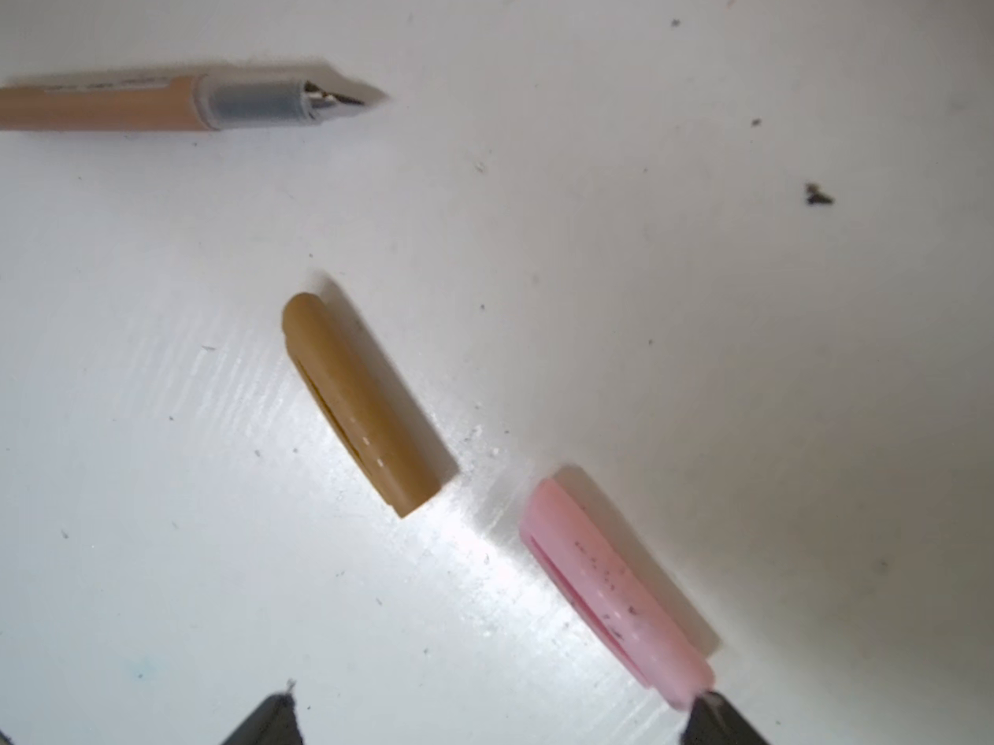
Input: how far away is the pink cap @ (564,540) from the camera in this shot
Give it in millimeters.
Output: 133 millimeters
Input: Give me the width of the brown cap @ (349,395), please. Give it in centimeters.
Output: 1.5 centimeters
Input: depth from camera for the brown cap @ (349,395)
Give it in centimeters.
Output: 13.2 centimeters
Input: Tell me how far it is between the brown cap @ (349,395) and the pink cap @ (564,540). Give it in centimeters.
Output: 6.3 centimeters
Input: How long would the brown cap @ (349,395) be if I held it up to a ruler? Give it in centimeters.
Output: 5.7 centimeters
